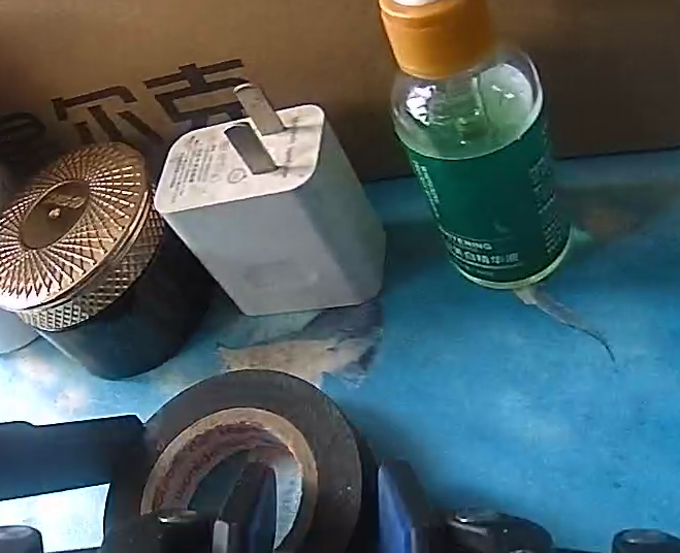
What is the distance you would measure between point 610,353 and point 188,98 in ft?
0.424

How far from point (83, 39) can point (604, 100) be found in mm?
137

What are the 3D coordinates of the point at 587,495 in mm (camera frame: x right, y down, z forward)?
(53, 46, 154)

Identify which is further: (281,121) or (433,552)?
(281,121)

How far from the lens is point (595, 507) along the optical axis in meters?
0.152

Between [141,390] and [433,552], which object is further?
[141,390]

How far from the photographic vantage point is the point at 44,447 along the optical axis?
166mm

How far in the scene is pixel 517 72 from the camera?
15.1cm

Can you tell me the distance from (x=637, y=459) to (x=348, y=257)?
0.277 feet

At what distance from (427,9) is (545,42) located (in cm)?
5.2

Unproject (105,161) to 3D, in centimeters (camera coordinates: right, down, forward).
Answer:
(-6.5, -3.3, 20.8)

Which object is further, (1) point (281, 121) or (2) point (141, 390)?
(2) point (141, 390)

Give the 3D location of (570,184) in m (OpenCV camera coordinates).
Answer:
(0.062, -0.025, 0.203)

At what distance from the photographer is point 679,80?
0.574ft

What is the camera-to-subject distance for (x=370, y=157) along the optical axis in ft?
0.718

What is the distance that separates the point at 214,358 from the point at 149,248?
3.7 centimetres

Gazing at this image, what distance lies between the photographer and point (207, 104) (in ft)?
0.684

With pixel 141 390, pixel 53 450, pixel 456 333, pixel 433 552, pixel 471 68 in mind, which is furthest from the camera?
pixel 141 390

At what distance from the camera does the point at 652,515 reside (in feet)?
0.480

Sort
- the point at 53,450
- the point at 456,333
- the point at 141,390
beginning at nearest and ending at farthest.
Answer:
the point at 53,450 → the point at 456,333 → the point at 141,390

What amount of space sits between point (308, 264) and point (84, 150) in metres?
0.079

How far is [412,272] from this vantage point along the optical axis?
205 millimetres

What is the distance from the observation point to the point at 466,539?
0.323 feet
